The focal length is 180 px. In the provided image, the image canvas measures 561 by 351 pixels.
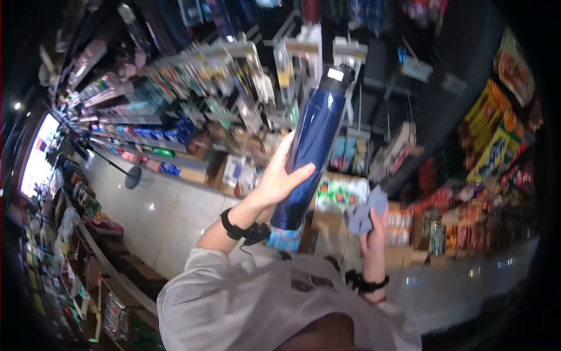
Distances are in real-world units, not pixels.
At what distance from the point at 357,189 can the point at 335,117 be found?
0.210 meters

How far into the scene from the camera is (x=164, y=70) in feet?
1.886

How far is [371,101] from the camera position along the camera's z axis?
0.771m

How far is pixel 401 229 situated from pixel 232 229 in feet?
4.267

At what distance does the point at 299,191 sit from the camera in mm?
308

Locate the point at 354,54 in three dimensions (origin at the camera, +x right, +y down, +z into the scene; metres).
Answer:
(0.224, -0.315, 0.384)

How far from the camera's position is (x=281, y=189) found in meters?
0.291

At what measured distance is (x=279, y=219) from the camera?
0.352 metres

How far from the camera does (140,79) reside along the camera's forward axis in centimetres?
64.6

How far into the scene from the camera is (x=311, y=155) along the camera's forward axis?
27.8 centimetres

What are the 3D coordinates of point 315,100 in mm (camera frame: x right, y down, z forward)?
(61, -99, 241)

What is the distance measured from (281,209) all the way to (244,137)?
2.478 feet

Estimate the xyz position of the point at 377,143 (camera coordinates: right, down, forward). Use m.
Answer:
(0.546, -0.136, 0.829)

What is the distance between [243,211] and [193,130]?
906 millimetres

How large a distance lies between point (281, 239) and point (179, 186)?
1.141 m

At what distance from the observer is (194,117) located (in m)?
0.932

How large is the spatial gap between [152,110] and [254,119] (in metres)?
0.541

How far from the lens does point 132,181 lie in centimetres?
192.5
